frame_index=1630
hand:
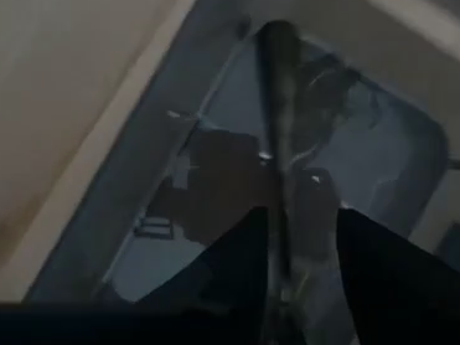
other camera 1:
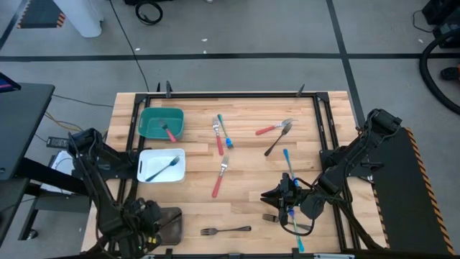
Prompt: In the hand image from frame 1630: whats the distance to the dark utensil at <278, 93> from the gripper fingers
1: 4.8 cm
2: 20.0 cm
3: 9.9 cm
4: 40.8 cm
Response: 3

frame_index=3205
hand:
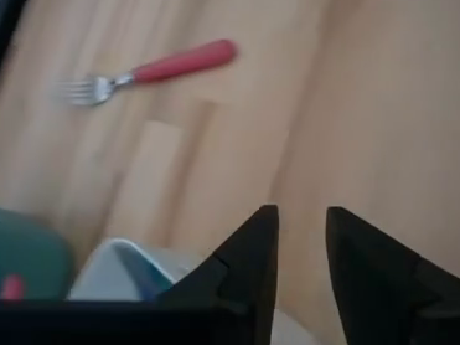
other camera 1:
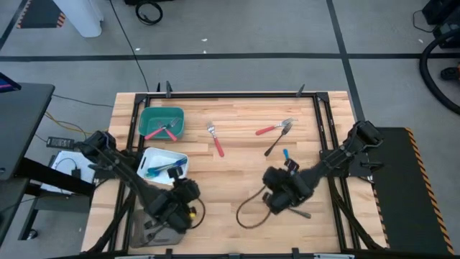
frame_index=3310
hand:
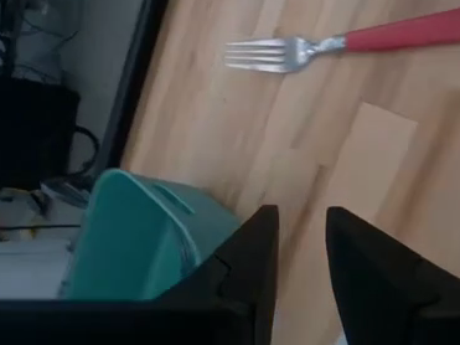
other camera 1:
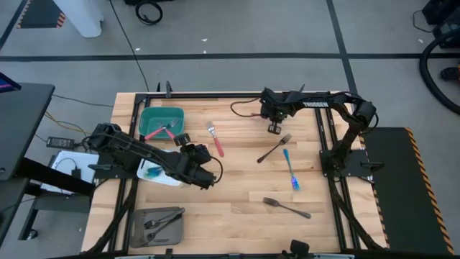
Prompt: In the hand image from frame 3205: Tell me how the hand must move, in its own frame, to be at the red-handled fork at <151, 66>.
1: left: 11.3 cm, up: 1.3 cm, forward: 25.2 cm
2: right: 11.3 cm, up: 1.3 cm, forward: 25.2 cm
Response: 1

